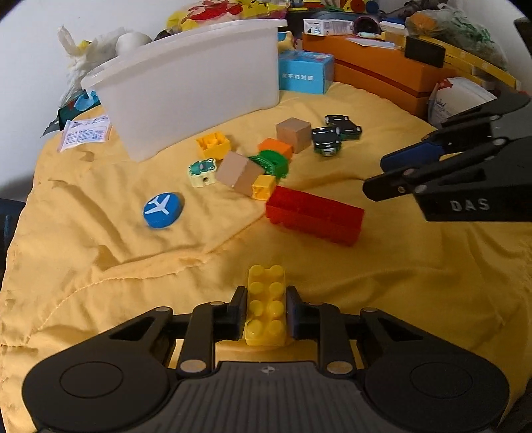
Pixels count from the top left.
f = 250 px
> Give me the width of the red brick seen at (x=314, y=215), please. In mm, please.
The red brick seen at (x=314, y=215): about 30 mm.
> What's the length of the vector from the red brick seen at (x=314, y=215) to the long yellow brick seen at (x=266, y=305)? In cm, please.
7.7 cm or so.
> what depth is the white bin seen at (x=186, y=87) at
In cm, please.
Depth: 25.5 cm.
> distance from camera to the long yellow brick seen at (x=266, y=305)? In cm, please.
13.8 cm, roughly.
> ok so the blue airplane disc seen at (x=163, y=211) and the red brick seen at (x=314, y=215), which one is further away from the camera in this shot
That's the blue airplane disc.
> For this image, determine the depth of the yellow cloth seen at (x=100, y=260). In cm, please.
18.6 cm.
